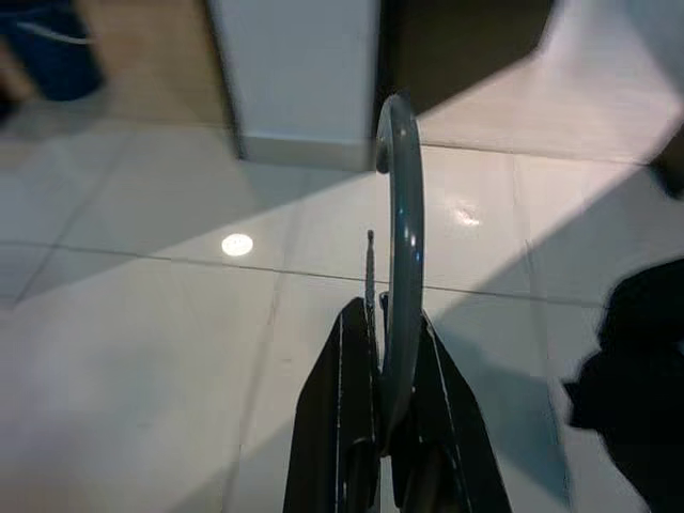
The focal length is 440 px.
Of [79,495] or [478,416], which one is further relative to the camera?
[79,495]

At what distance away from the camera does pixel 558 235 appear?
1.00m

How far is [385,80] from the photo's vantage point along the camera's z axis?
948 millimetres

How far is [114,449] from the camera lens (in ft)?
2.58

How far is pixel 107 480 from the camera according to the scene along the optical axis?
77.1cm

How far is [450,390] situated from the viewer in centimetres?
7.5

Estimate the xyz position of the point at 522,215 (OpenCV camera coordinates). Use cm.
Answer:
(42.6, -9.4, 103.1)

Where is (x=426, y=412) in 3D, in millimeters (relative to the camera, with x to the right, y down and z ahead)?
(13, 25, 68)

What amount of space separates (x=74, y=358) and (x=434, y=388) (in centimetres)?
96.3

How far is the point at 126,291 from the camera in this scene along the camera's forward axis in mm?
924

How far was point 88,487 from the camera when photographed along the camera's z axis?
770 millimetres

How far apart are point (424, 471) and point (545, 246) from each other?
40.06 inches

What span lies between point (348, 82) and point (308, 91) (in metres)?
0.10

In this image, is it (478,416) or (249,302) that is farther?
(249,302)

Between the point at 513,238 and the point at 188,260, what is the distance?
2.431 ft

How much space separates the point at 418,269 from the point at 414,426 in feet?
0.08

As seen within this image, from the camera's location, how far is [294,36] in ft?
2.89

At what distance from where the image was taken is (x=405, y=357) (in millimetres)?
66

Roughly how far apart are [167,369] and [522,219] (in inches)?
33.30

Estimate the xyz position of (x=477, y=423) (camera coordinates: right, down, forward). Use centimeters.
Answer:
(2.2, 2.8, 7.0)
